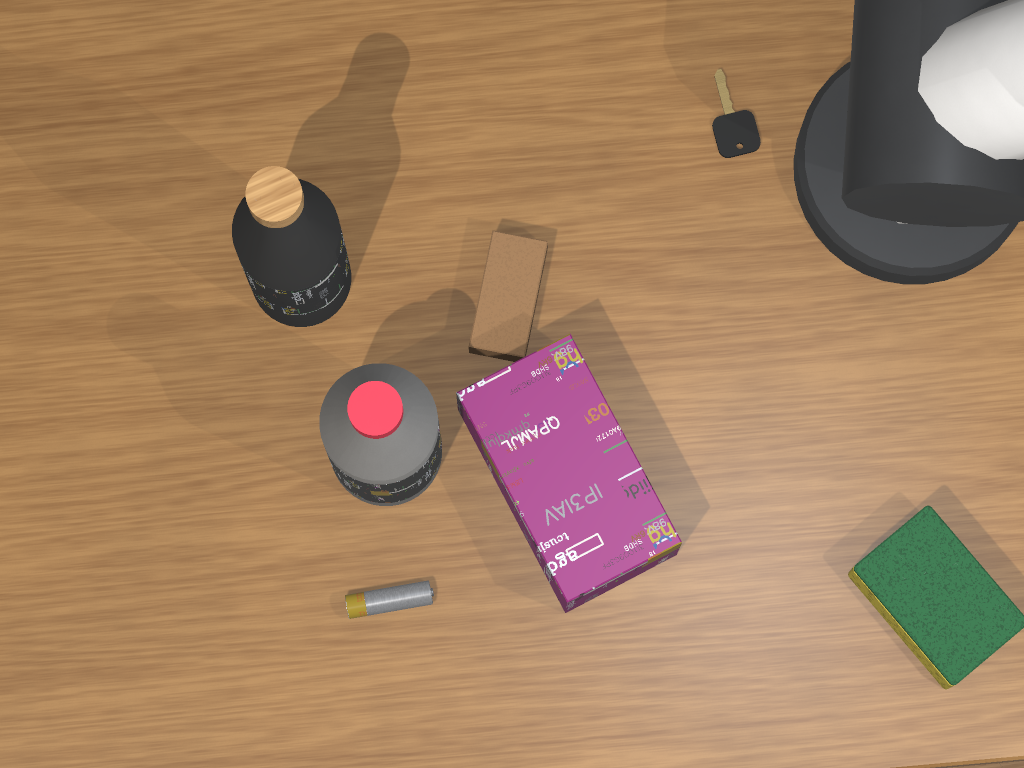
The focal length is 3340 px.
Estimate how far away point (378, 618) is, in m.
1.96
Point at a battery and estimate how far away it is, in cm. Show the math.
Position in the image: (389, 599)
Opposite edges: (346, 607), (432, 592)
Size in pixels = √((432 - 346)² + (607 - 592)²) = 87 px
True size ≈ 5.1 cm
Distance from the camera = focal length · true size / size in pixels = 3340 · 5.1 / 87 = 195.8 cm
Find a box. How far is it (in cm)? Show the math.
Position in the image: (508, 296)
Opposite edges: (496, 357), (520, 236)
Size in pixels = √((520 - 496)² + (357 - 236)²) = 123 px
True size ≈ 7.3 cm
Distance from the camera = focal length · true size / size in pixels = 3340 · 7.3 / 123 = 198.2 cm
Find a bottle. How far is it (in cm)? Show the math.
Position in the image: (381, 434)
Opposite edges: (327, 452), (437, 416)
Size in pixels = √((437 - 327)² + (452 - 416)²) = 116 px
True size ≈ 6.4 cm
Distance from the camera = focal length · true size / size in pixels = 3340 · 6.4 / 116 = 184.3 cm
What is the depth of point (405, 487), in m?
1.91
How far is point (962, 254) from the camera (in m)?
1.96
